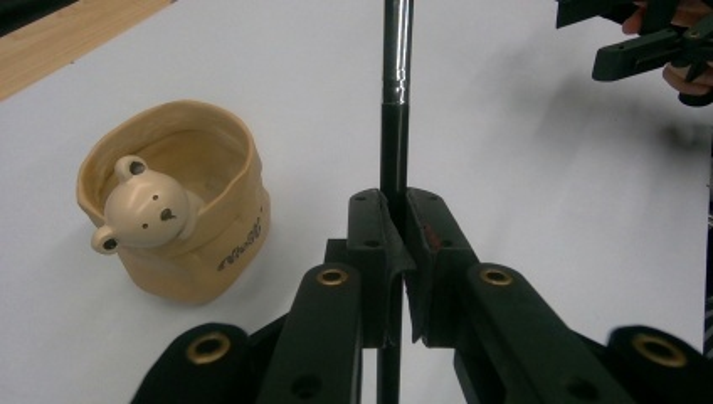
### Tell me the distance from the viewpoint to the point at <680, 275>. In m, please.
Looks like 0.252 m.

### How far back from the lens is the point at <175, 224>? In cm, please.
It's about 13.4 cm away.

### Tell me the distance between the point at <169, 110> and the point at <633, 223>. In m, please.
Around 0.320 m.

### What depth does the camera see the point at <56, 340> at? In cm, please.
Maybe 18.9 cm.

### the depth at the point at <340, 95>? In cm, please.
It's 30.7 cm away.

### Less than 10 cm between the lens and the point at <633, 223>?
No.

